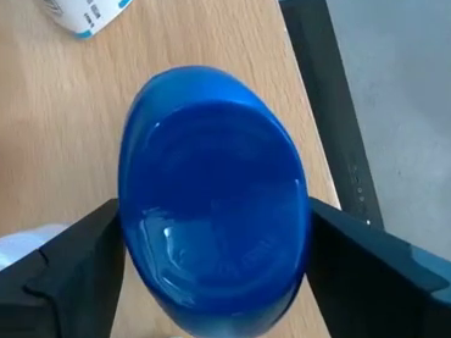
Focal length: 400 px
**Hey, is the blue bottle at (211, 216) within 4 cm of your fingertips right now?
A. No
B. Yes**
B

